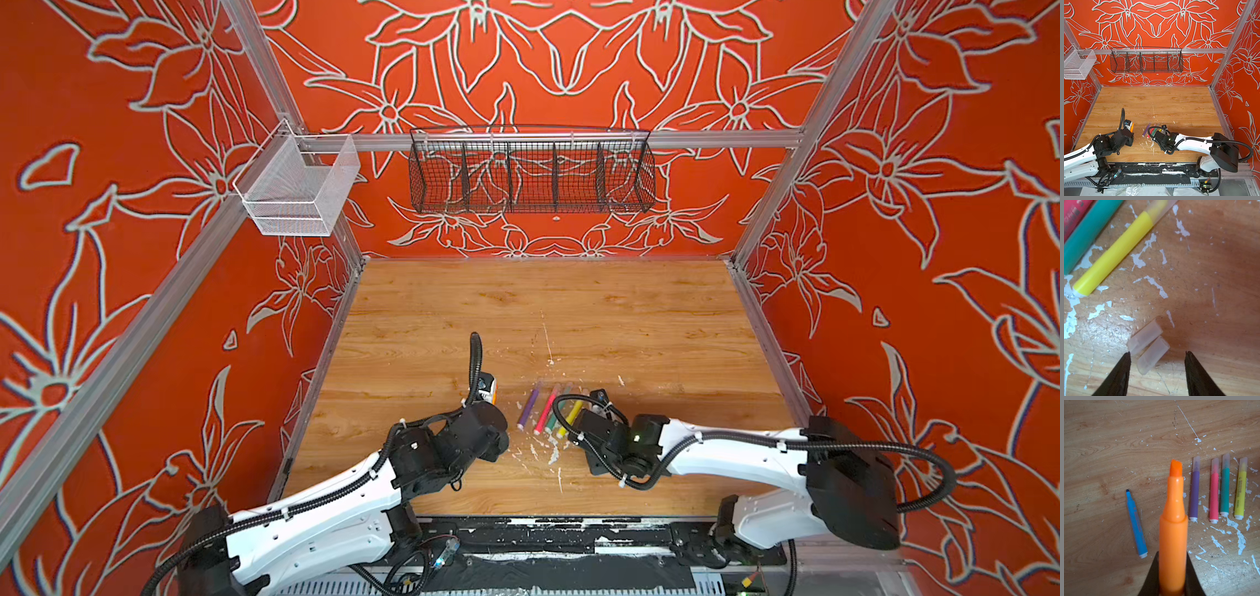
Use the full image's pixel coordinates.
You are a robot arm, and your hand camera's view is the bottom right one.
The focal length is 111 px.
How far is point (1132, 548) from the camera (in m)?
0.200
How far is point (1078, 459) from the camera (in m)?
0.253
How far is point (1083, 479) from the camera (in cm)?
23.9
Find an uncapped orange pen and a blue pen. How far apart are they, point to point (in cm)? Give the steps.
Uncapped orange pen: at (1172, 527), depth ≈ 5.2 cm
Blue pen: at (1136, 525), depth ≈ 20.0 cm
Offset in the image plane ≈ 7.2 cm
Depth offset = 20.0 - 5.2 = 14.8 cm
Distance = √(offset in the image plane² + depth offset²) = √(7.2² + 14.8²) = 16.5 cm
